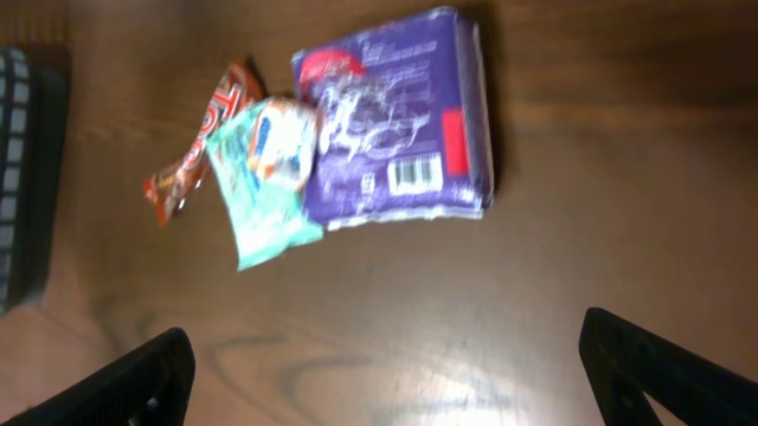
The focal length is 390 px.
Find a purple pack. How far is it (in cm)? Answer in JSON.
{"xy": [393, 78], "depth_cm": 23.8}
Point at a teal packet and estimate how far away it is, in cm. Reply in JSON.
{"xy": [262, 146], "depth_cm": 24.8}
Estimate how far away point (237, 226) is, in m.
0.33
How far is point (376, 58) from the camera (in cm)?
24.4
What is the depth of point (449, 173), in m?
0.22
